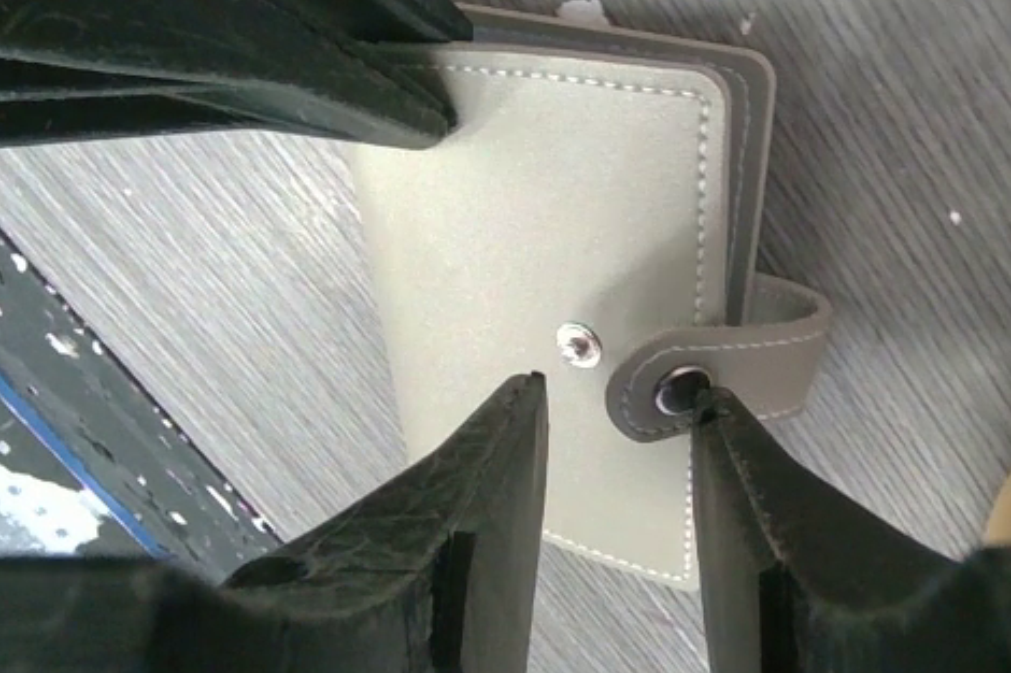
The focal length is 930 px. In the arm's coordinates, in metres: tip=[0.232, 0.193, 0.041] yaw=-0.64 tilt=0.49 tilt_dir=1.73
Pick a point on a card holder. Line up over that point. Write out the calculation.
Card holder: pixel (566, 224)
Going straight down, the gripper lands at: (615, 402)
Error right in the picture ≈ -0.013 m
Error up in the picture ≈ 0.023 m
Picture right, in the arm's axes = (cos(yaw), sin(yaw)) = (cos(-0.64), sin(-0.64)) = (0.802, -0.597)
Picture up, in the arm's axes = (-sin(yaw), cos(yaw)) = (0.597, 0.802)
Move = error right · picture right + error up · picture up = -0.013 · (0.802, -0.597) + 0.023 · (0.597, 0.802) = (0.003, 0.026) m
Target = tip + move = (0.232, 0.193) + (0.003, 0.026) = (0.235, 0.219) m
Length of the move = √(0.003² + 0.026²) = 0.026 m
Lined up before moving (within 0.02 m)? 0.026 ≥ 0.02, so no
